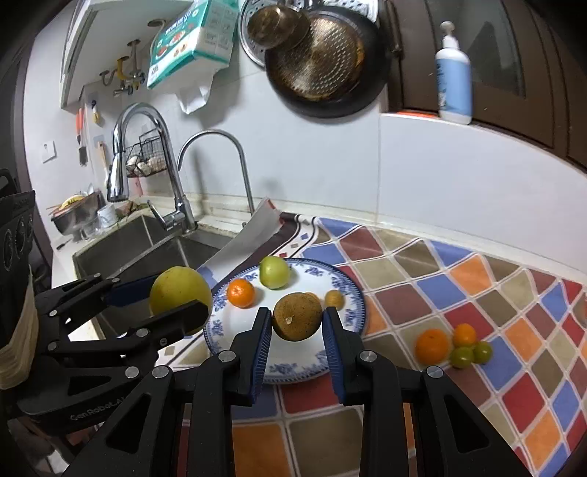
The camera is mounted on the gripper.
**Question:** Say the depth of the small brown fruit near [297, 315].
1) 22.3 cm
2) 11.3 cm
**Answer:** 2)

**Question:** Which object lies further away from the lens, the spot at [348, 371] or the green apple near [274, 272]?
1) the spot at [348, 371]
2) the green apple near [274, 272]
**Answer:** 2)

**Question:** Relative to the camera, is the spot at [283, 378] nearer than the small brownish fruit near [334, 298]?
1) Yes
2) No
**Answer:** 1)

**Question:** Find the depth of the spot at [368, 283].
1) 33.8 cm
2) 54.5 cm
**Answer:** 1)

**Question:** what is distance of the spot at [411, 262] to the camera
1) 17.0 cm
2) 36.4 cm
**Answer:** 2)

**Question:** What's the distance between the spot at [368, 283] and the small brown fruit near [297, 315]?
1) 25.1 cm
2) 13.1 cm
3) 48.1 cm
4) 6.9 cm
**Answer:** 1)

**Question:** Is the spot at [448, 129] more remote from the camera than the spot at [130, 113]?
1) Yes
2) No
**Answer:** 2)

